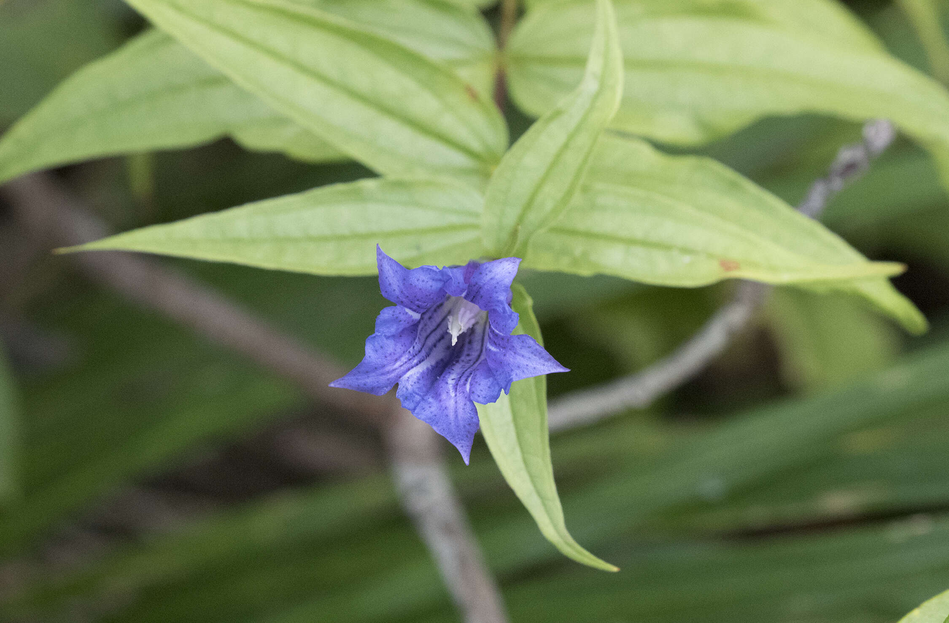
The flower corolla tube: how wide? Report lengths in centimeters. Number only. -> 3
If I'm looking through this camera, how far away is the green leaf at column 327, row 230? Report lengths in centimeters. Number only. -> 16
What's the depth of the spotted petal at column 456, row 393 in this frame? Report lengths in centimeters. Number only. -> 15
